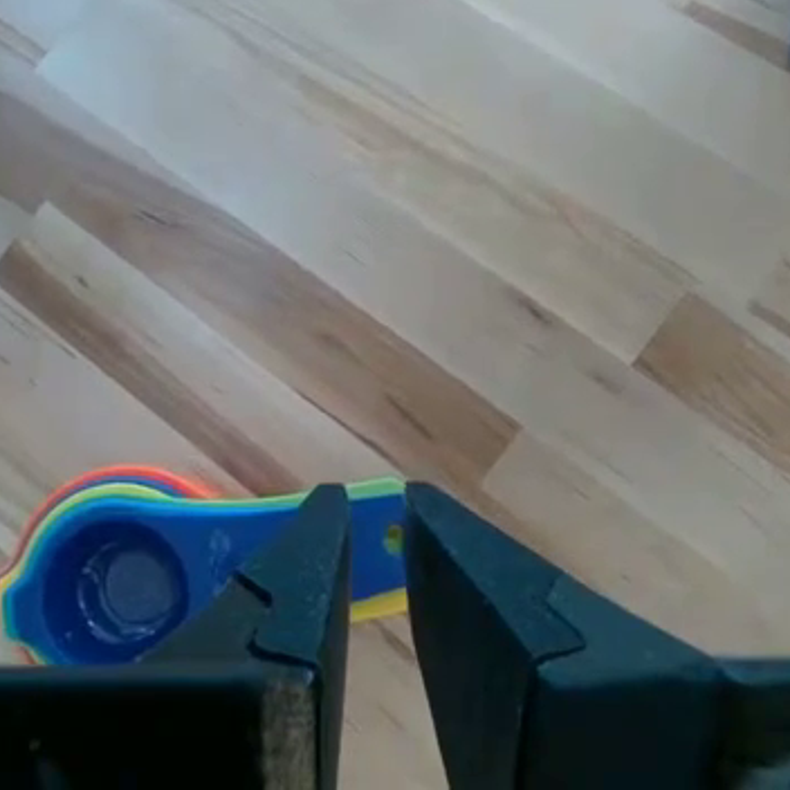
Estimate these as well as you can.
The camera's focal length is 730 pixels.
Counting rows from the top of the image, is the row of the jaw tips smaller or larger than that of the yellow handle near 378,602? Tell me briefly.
The row number is smaller for the jaw tips.
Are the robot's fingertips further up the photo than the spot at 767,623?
Yes.
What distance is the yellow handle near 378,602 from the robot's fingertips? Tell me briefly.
The distance separating the yellow handle near 378,602 from the fingertips is 5 in.
